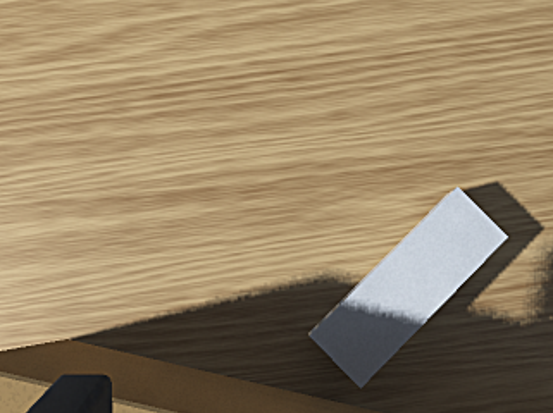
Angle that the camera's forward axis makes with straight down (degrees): 6
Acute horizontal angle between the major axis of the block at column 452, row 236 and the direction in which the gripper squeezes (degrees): 46
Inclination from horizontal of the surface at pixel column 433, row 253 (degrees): 0
